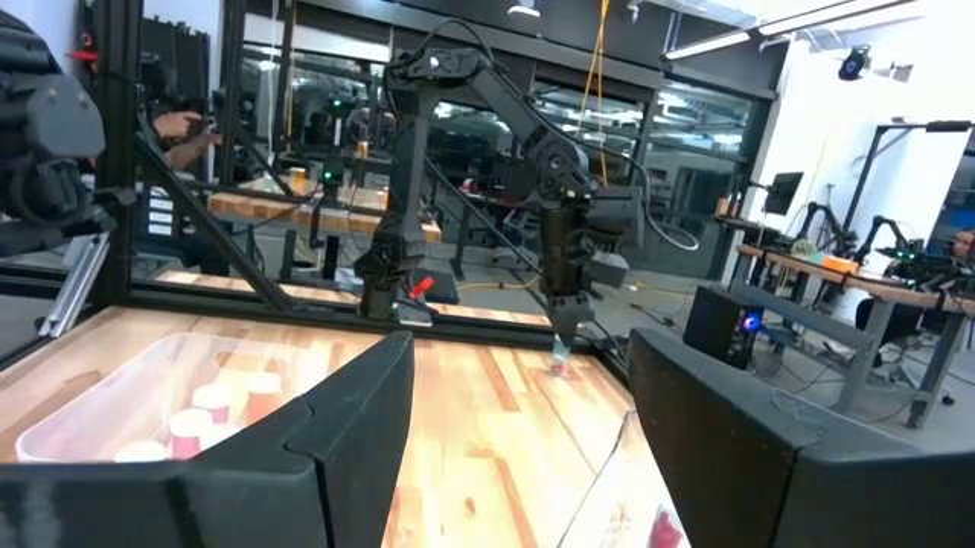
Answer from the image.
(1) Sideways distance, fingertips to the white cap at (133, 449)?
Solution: 23.3 cm left.
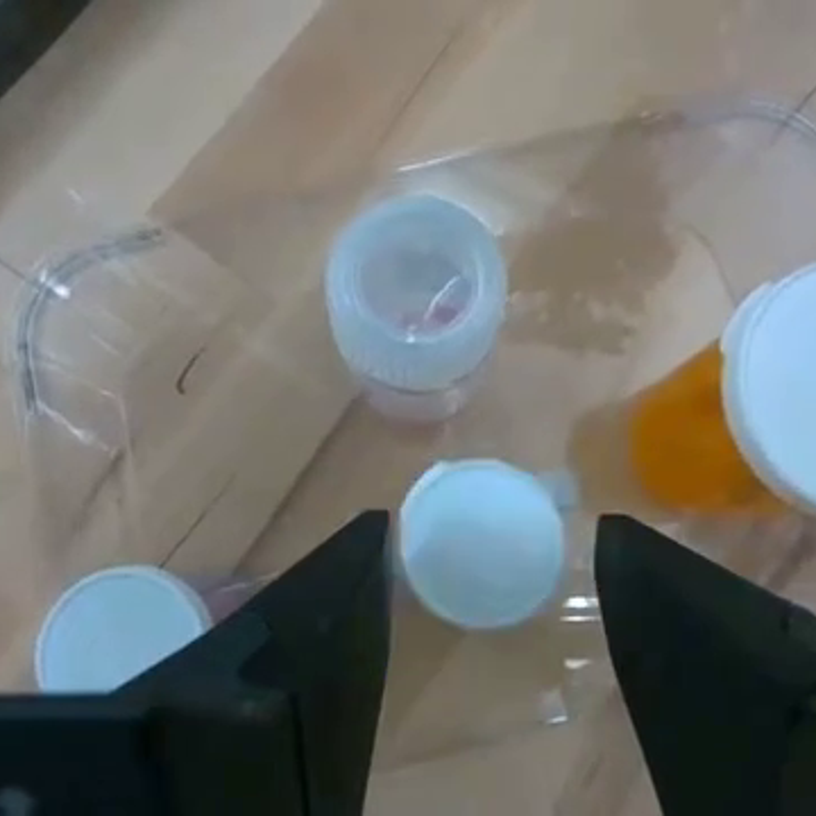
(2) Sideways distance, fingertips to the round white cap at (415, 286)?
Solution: 1.3 cm left.
